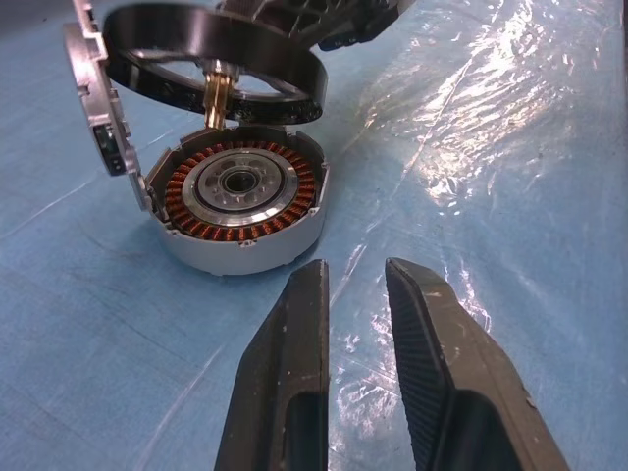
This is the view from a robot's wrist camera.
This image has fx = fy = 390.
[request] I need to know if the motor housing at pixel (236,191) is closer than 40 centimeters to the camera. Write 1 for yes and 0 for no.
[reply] 1
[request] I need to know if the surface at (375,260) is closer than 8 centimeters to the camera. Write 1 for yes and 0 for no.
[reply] 0
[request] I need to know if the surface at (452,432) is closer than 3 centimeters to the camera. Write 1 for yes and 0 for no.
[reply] 0
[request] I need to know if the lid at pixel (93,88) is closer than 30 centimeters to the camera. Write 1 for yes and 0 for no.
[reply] 1
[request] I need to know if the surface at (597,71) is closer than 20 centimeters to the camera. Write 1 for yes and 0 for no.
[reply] 0
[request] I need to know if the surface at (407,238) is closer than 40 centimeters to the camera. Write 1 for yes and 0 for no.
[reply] 1
